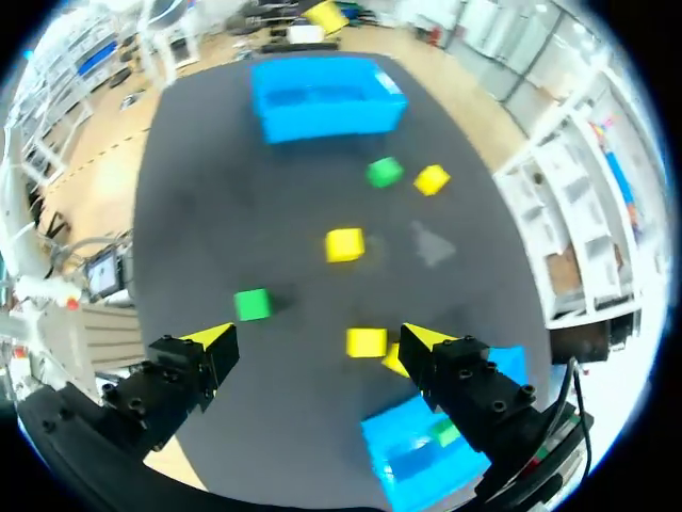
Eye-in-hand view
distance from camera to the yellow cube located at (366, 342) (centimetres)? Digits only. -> 21.6
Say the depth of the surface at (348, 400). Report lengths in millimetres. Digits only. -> 221
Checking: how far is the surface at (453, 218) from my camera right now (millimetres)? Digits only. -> 309
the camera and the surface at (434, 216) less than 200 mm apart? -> no
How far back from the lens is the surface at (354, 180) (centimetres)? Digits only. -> 31.2
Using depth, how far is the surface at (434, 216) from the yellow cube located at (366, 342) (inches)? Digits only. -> 8.2
